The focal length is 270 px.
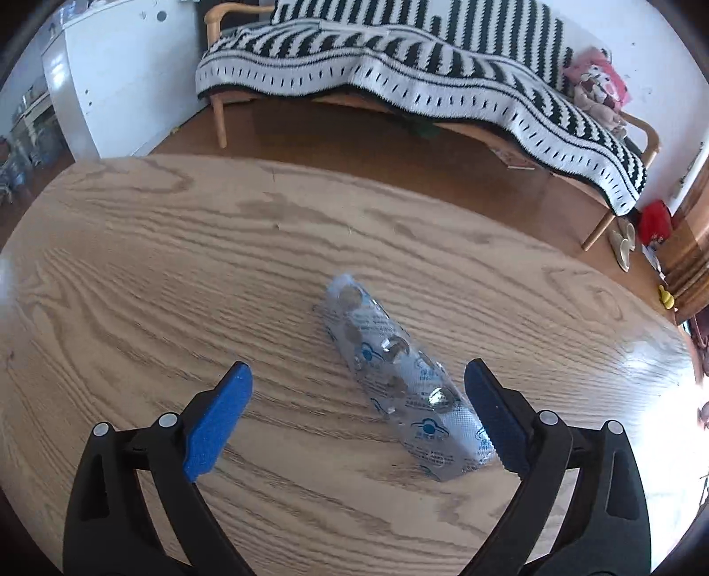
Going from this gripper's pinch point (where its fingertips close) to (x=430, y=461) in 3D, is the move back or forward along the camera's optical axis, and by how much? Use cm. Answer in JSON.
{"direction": "back", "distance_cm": 2.5}

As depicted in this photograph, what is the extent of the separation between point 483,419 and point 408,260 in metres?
0.110

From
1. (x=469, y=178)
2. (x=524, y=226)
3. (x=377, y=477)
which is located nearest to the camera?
(x=377, y=477)

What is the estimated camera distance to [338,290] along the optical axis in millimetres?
123

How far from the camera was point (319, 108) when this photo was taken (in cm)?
118.9

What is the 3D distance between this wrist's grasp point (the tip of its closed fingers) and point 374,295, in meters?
0.041

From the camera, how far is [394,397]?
113mm

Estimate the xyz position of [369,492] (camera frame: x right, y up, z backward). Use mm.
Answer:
(7, -97, -102)

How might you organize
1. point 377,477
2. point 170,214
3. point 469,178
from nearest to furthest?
point 377,477
point 170,214
point 469,178

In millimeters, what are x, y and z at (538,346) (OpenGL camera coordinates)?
(121, -39, -148)

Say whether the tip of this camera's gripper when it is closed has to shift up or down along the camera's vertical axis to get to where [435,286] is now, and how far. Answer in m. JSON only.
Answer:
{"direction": "up", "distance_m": 0.036}

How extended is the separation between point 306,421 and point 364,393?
32 mm

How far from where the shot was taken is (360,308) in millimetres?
118

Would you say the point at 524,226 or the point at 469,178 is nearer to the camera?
the point at 524,226

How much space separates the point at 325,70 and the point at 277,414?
0.813 metres

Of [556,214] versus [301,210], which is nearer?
[301,210]

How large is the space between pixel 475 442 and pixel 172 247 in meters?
0.215

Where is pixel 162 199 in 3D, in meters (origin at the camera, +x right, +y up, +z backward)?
(-0.168, 0.077, -0.185)

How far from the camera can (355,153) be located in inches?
39.56

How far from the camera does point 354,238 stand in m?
0.177

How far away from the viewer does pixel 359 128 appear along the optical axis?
3.666 feet

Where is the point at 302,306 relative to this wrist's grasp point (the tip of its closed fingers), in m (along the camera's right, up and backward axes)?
(-0.029, 0.024, -0.019)

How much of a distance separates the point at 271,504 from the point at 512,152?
90.6 centimetres

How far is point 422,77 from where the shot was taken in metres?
0.543

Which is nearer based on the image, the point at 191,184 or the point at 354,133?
the point at 191,184

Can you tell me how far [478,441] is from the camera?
9.5 centimetres

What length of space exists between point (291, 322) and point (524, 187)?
130.0cm
